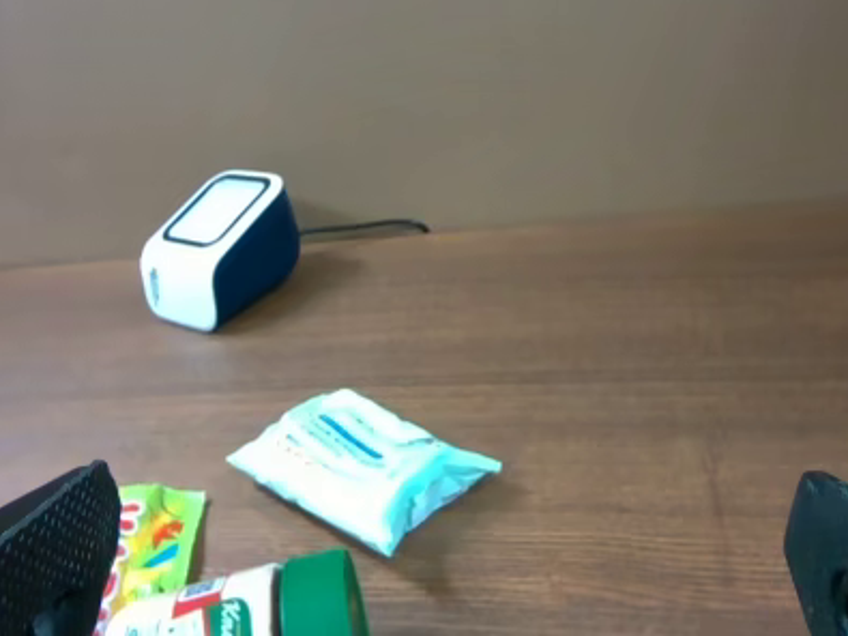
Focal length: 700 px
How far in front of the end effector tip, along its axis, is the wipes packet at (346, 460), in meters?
approximately 0.199m
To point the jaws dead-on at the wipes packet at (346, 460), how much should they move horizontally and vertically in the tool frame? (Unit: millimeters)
54mm left / 169mm down
